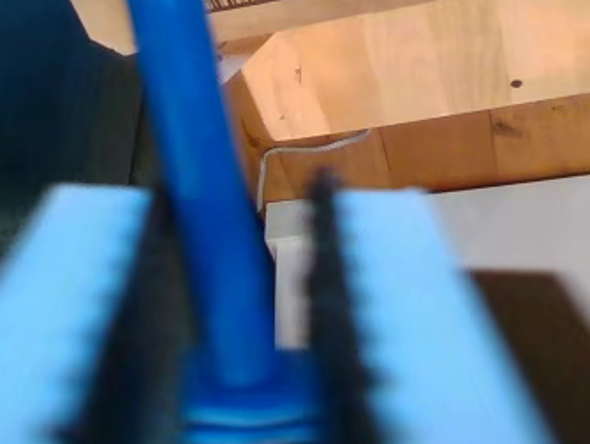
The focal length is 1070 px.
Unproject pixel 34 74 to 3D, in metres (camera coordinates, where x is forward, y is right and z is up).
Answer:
(1.272, -0.311, 0.175)

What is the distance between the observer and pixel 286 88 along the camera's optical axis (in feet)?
2.594

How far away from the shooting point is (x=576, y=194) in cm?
225.8

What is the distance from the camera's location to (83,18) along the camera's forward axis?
599 millimetres

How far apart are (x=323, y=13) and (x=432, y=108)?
0.246 meters

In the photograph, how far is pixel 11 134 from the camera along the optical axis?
124.2cm

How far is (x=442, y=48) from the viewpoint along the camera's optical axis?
0.764m

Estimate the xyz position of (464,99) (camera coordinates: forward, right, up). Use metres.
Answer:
(0.805, 0.126, 0.091)

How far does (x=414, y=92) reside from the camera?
798 millimetres

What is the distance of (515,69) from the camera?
2.555 feet

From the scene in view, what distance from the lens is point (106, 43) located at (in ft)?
2.016

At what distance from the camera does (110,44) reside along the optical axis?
61.6 centimetres

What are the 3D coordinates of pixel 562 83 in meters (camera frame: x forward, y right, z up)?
(0.789, 0.194, 0.100)
